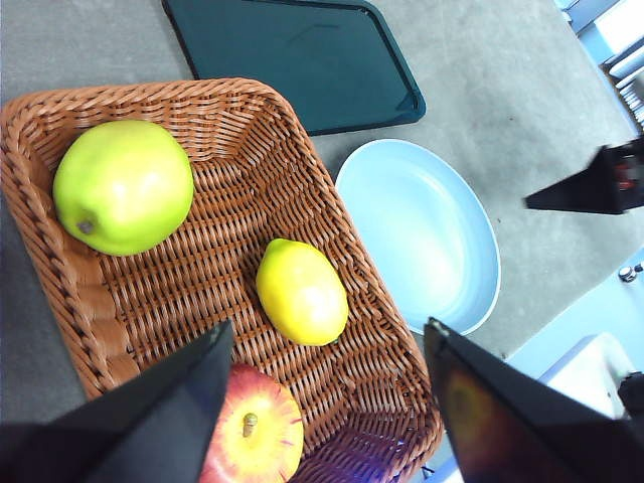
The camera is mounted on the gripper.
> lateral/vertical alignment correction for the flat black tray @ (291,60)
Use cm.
3.9 cm left, 8.1 cm up.
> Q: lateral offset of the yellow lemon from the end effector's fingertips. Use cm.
1.8 cm left.
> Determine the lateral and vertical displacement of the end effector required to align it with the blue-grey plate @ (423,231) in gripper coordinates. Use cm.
9.6 cm right, 8.2 cm down.
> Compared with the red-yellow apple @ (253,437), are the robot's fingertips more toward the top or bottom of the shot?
Top.
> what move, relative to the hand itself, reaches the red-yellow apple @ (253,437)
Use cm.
3.9 cm left, 10.2 cm down, 6.8 cm forward.
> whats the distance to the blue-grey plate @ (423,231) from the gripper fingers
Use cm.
About 35.1 cm.
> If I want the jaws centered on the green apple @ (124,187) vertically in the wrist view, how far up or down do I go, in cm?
1.3 cm up.
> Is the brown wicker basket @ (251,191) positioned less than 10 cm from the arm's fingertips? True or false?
False.
